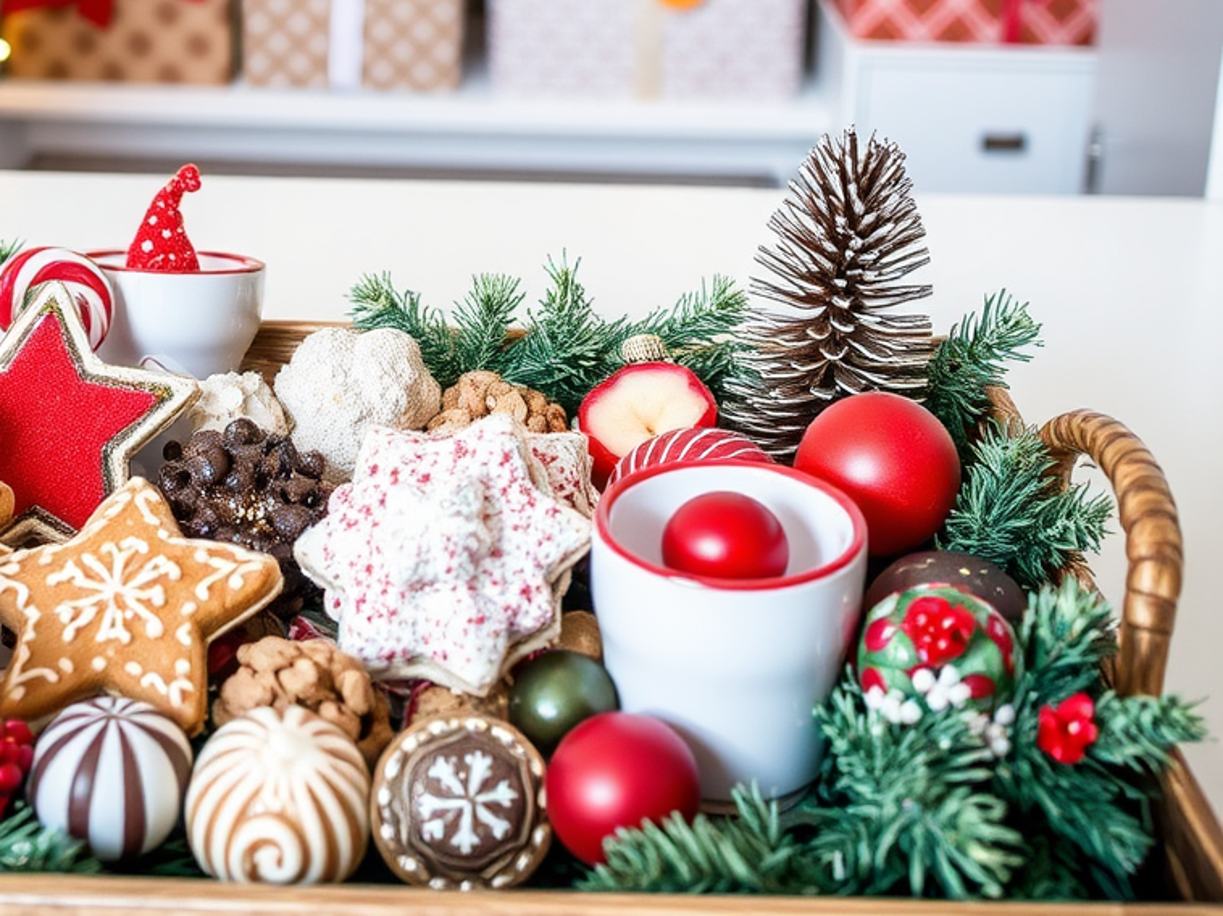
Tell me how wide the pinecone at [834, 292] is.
It measures about 5.8cm.

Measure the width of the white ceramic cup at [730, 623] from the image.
Just about 7.6cm.

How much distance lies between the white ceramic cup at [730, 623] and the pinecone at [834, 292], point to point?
Around 15.3cm, point to point.

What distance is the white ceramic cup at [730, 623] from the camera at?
Roughly 85.6cm.

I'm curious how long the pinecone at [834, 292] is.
10.5cm or so.

